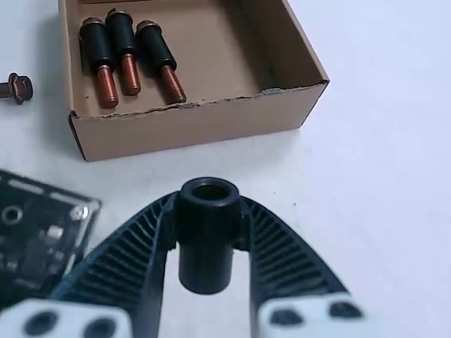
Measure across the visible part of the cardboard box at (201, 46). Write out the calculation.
Physical size ≈ 14.8 cm
Edge pixels: (65, 58), (307, 37)
Size in the image = √((307 - 65)² + (58 - 37)²) = 243 px
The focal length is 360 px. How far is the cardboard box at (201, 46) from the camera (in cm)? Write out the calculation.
Depth = focal length · physical size / size in the image = 360 · 14.8 / 243 = 21.9 cm
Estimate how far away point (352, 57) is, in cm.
30.9
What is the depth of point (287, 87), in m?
0.265
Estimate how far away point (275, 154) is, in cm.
24.6
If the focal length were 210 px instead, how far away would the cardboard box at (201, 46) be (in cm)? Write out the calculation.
Depth = focal length · physical size / size in the image = 210 · 14.8 / 243 = 12.8 cm
